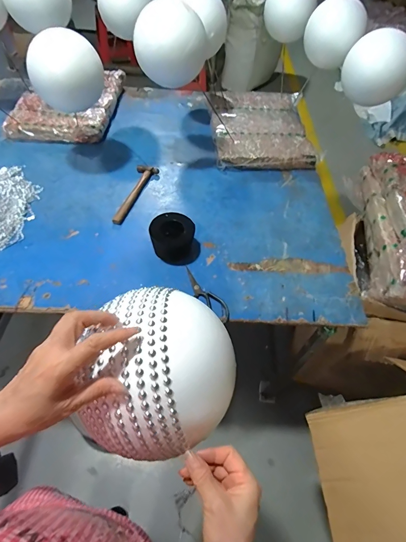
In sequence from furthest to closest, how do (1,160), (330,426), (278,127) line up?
(278,127) > (1,160) > (330,426)

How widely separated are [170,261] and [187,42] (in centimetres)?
57.0

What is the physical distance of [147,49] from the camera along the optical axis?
0.846 metres

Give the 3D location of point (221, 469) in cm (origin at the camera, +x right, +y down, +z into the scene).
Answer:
(2.0, 21.3, 33.7)

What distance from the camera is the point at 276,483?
115.2 centimetres

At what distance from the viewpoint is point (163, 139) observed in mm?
1274

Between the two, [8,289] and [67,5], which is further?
[67,5]

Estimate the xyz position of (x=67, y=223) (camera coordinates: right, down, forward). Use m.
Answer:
(-0.408, -0.144, 0.947)

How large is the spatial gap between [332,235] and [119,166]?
75.0 centimetres

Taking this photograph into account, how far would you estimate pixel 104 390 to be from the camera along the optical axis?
0.947 ft

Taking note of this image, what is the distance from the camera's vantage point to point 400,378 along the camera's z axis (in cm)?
117.8

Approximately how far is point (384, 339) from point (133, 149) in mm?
1078

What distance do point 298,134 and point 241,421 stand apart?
119.4 centimetres

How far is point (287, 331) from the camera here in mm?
1405

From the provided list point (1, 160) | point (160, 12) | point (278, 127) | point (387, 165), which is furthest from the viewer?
point (278, 127)

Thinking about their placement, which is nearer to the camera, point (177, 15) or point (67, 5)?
point (177, 15)

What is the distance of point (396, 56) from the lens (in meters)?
0.937

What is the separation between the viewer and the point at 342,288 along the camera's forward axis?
826 millimetres

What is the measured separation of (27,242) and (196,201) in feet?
1.668

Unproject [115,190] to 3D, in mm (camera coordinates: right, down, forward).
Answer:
(-289, -264, 1041)

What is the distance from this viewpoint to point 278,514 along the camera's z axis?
1.142m

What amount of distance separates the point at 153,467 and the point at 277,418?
1.687ft
